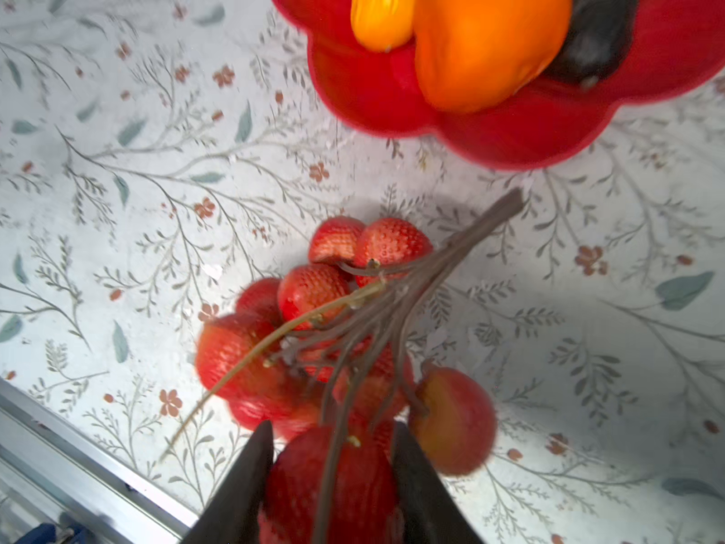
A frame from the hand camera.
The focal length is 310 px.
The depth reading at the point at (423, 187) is 208 millimetres.
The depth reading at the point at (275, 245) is 210 millimetres.
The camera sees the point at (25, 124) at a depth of 228 millimetres.
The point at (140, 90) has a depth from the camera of 224 millimetres.
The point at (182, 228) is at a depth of 215 millimetres.
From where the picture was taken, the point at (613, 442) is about 192 millimetres away.
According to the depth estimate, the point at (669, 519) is 188 millimetres from the camera.
